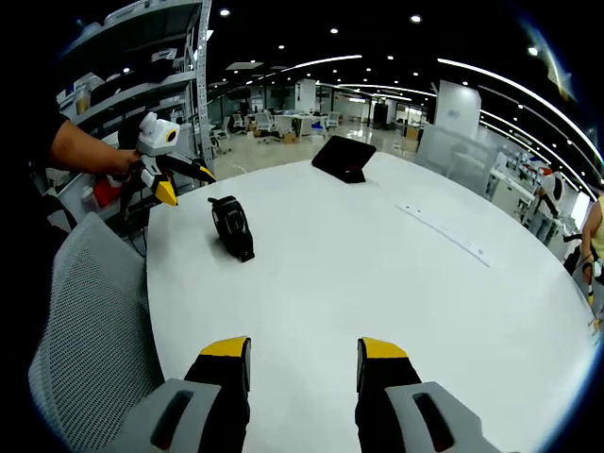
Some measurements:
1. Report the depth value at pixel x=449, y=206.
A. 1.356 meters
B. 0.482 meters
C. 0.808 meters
B
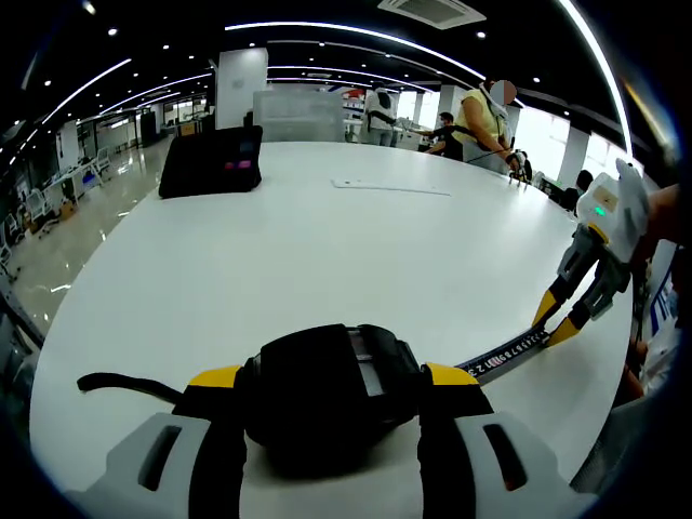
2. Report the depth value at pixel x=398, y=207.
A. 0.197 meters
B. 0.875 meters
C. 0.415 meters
C
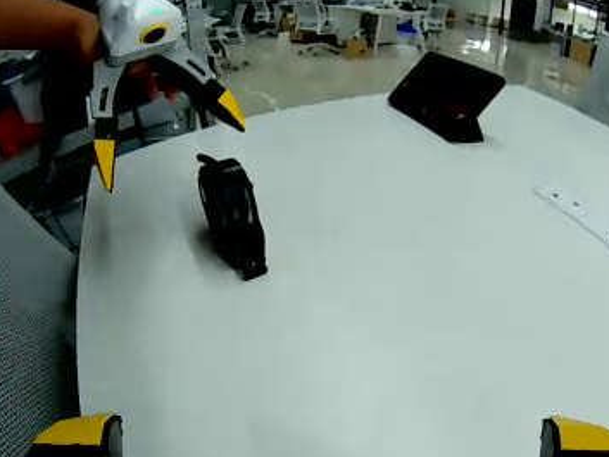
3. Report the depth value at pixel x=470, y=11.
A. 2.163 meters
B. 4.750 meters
B
